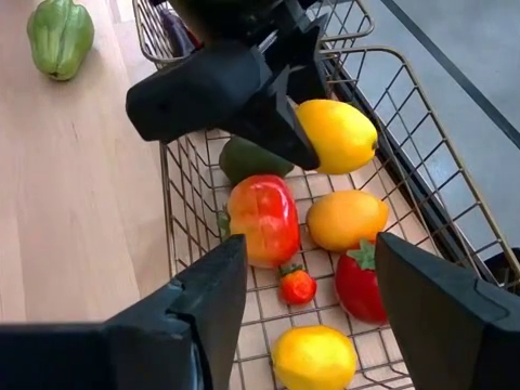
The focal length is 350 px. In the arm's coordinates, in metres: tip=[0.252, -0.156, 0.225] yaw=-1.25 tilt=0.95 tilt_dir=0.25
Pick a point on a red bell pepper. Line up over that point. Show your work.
Red bell pepper: at (263, 221)
Where the gripper would land: (261, 364)
Error right in the picture ≈ -0.005 m
Error up in the picture ≈ 0.095 m
Picture right, in the arm's axes = (cos(yaw), sin(yaw)) = (cos(-1.25), sin(-1.25)) = (0.315, -0.949)
Picture up, in the arm's axes = (-sin(yaw), cos(yaw)) = (0.949, 0.315)
Move = error right · picture right + error up · picture up = -0.005 · (0.315, -0.949) + 0.095 · (0.949, 0.315) = (0.089, 0.035) m
Goal = tip + move = (0.252, -0.156) + (0.089, 0.035) = (0.341, -0.121) m
Distance to move = √(0.089² + 0.035²) = 0.096 m
Already lined up (within 0.02 m)? 0.096 ≥ 0.02, so no
